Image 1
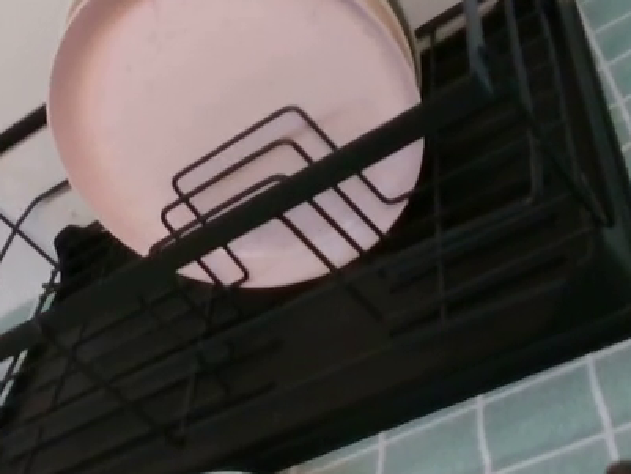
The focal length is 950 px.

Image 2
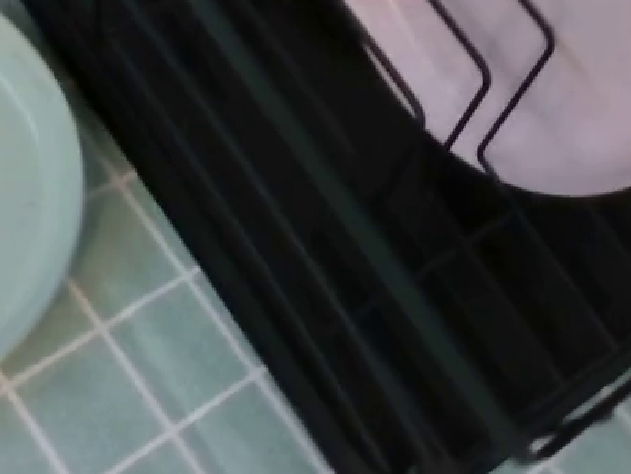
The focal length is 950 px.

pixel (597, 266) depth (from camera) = 16.7 in
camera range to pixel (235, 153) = 15.9 in
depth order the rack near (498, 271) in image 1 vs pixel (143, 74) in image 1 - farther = pixel (143, 74) in image 1
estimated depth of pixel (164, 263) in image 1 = 14.7 in
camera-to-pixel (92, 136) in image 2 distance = 15.8 in
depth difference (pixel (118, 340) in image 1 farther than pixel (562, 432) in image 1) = 9.5 in
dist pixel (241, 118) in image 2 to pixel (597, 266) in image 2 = 6.7 in
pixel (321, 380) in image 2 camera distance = 14.3 in
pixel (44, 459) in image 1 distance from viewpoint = 21.5 in
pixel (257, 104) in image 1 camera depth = 18.9 in
